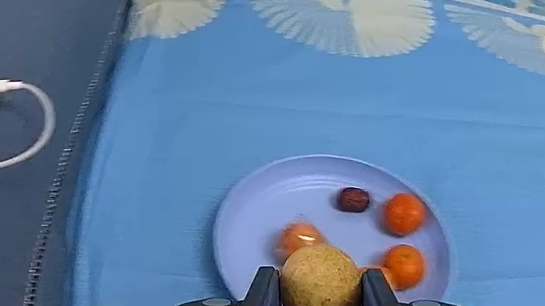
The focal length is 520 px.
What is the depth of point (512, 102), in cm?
65.9
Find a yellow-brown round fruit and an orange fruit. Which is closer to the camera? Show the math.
Yellow-brown round fruit: pixel (321, 281), depth ≈ 13.5 cm
Orange fruit: pixel (402, 215), depth ≈ 46.1 cm
Depths: 13.5 < 46.1
Closer: yellow-brown round fruit
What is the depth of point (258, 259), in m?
0.424
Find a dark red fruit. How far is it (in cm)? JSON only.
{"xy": [352, 199], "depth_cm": 47.6}
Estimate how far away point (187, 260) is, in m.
0.419
